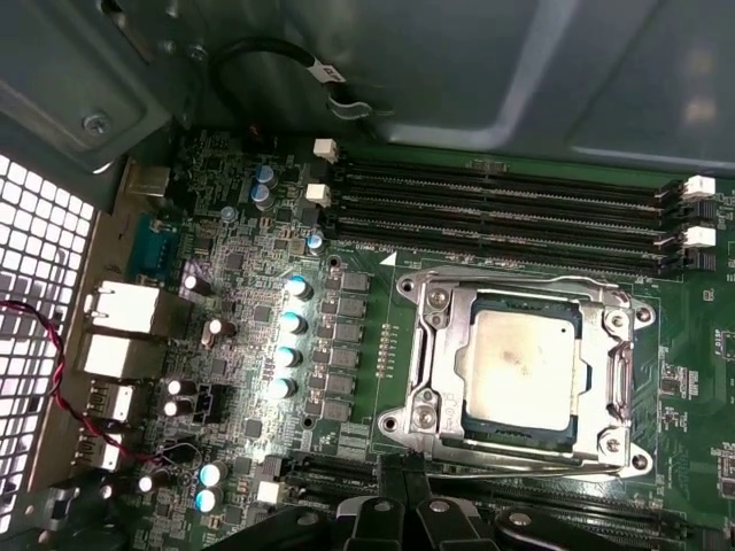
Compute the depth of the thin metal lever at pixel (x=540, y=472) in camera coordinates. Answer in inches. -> 6.7 inches
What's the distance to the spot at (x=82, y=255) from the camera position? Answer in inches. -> 6.4 inches
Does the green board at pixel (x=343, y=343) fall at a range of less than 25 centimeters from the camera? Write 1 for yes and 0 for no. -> 1
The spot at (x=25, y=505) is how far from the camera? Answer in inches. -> 5.9 inches
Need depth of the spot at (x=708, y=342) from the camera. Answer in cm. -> 17.6 centimeters
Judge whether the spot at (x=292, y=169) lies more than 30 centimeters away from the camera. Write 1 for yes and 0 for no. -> 0
